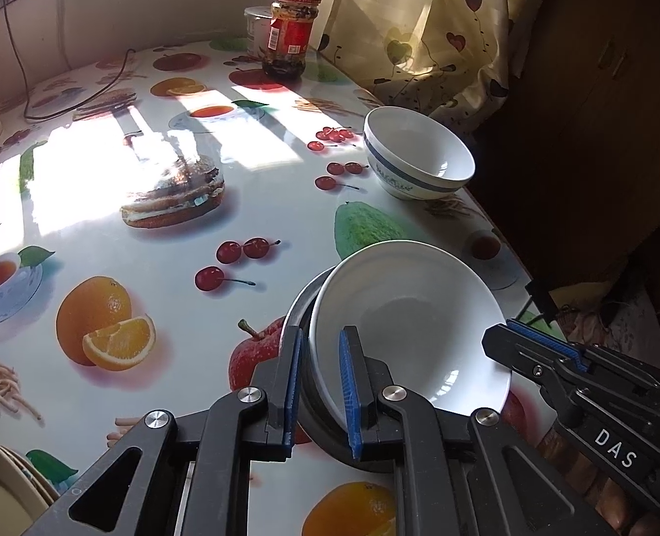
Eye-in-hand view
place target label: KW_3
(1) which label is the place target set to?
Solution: The place target is set to KW_3.
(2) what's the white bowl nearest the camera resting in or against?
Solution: It's resting in or against a round dark grey, metallic-looking dish.
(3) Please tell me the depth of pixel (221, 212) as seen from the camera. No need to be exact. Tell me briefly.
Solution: 23 centimetres or so.
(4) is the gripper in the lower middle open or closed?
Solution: It's mostly closed, with only a narrow gap between its blue-lined fingers.
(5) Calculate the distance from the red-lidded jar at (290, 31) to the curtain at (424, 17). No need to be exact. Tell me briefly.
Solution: Straight line: 26 centimetres.
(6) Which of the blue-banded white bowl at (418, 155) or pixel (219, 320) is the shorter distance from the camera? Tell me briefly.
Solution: Pixel (219, 320).
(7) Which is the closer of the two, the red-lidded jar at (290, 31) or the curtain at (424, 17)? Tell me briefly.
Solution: Closer: the red-lidded jar
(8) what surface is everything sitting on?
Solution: Table with a fruit-print covering
